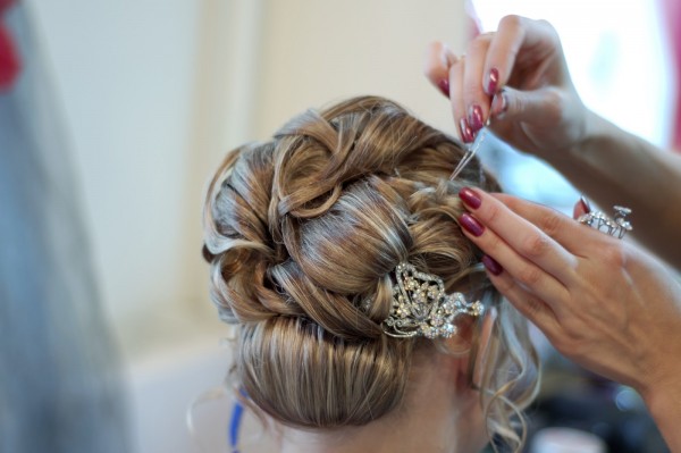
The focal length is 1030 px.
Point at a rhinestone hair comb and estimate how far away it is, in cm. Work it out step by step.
Position in the image: (425, 305)
Edges: (393, 299), (480, 315)
Size in pixels = sqrt((480 - 393)^2 + (315 - 299)^2) = 88 px
Actual size ≈ 6.0 cm
Depth = focal length * actual size / size in pixels = 1030 * 6.0 / 88 = 70.2 cm
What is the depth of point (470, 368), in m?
0.755
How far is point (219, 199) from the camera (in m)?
0.725
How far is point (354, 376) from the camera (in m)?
0.679
